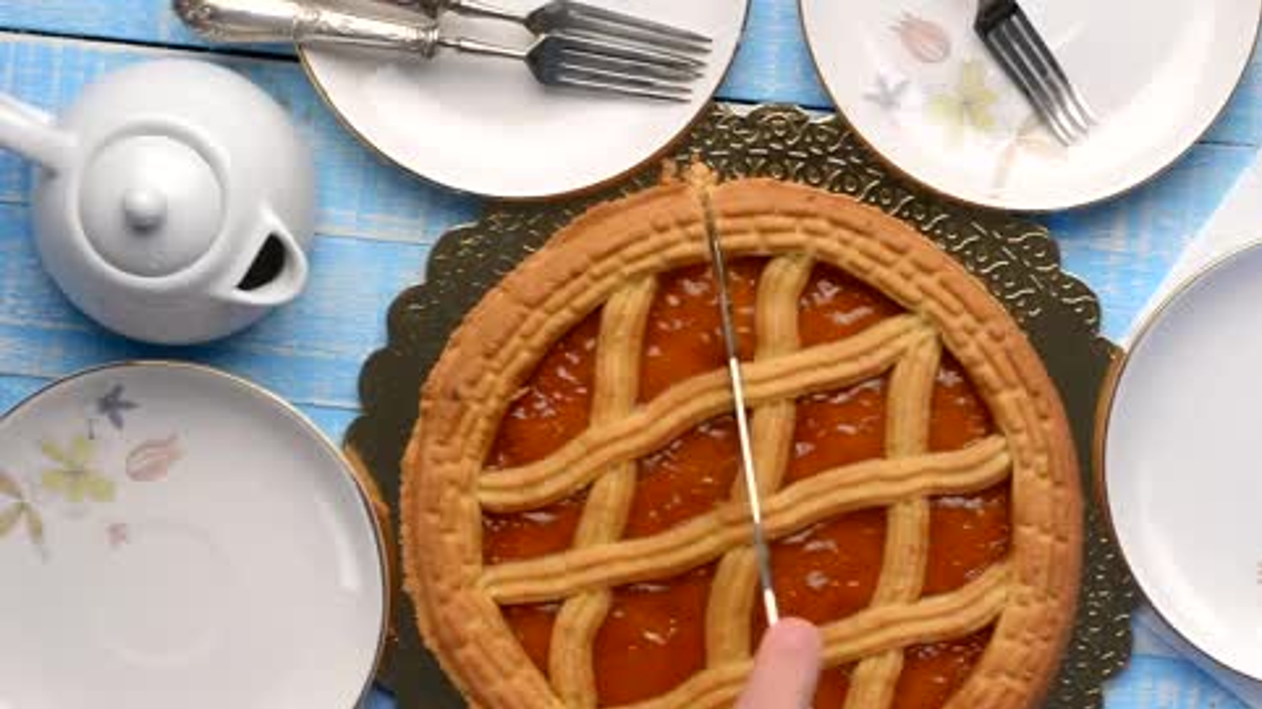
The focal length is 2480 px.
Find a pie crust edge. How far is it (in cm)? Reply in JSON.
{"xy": [585, 291], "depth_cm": 101.0}
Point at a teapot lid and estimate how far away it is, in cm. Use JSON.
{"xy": [150, 205], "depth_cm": 93.1}
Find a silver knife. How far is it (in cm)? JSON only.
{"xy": [752, 482], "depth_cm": 100.3}
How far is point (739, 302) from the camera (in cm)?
102.0
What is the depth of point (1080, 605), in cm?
104.2
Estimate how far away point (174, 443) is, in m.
1.032
